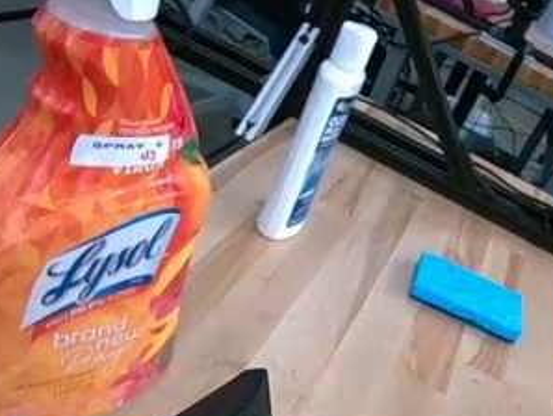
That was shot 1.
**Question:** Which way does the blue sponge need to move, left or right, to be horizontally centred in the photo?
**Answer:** Left

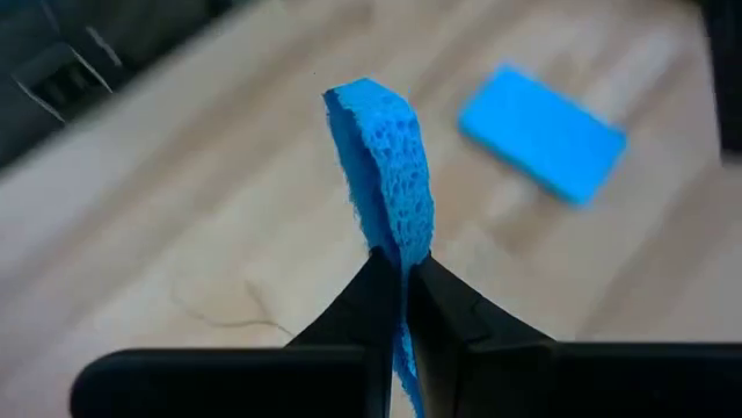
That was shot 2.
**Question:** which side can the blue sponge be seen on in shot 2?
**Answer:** Right

